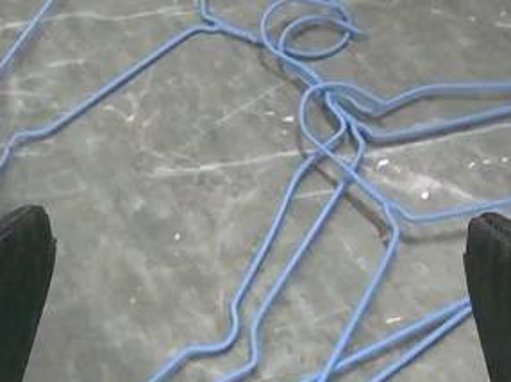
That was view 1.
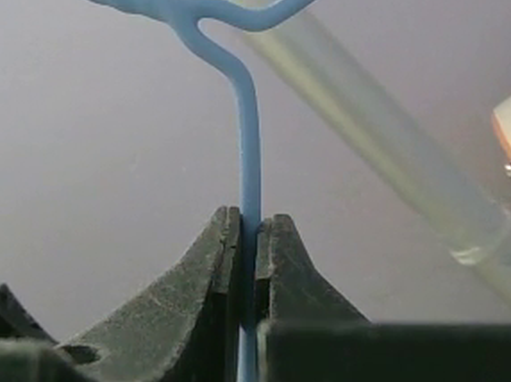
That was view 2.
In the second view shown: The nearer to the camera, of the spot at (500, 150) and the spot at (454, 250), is the spot at (454, 250).
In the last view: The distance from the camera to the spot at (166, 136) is 760 millimetres.
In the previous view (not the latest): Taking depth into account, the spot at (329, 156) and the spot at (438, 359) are 129 millimetres apart.
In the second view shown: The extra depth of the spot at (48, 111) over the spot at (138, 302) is 656 millimetres.
